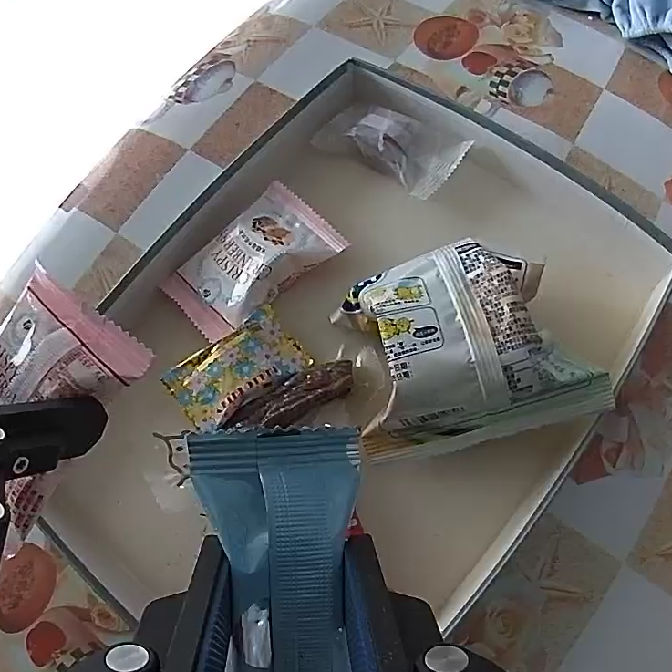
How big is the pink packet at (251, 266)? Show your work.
Real size ~ 8.1 cm
Opposite edges: (191, 320), (314, 210)
Apparent size = sqrt((314 - 191)**2 + (320 - 210)**2) = 165 px
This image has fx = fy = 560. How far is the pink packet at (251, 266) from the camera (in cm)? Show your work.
Depth = focal length * real size / apparent size = 560 * 8.1 / 165 = 27.5 cm
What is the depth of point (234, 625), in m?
0.108
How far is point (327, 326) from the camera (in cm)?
26.2
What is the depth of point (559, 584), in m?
0.221
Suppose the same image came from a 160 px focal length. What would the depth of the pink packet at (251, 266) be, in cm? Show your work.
Depth = focal length * real size / apparent size = 160 * 8.1 / 165 = 7.9 cm
